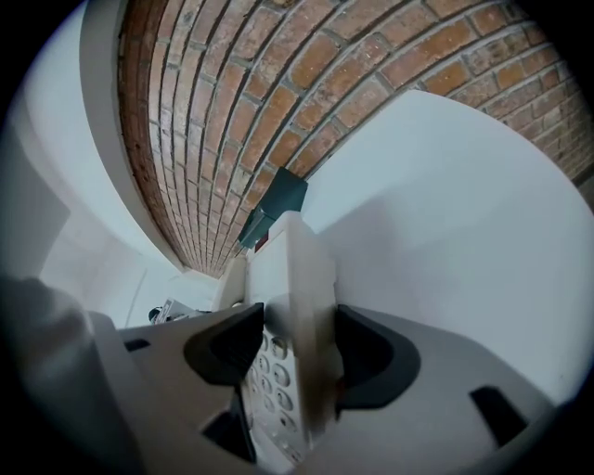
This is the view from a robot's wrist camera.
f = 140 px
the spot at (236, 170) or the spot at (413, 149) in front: spot at (413, 149)
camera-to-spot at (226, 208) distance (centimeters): 53.4
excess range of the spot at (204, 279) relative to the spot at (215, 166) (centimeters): 200.5
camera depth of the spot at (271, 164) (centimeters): 34.1
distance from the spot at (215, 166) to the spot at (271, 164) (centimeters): 18.6
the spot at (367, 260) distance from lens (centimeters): 12.5
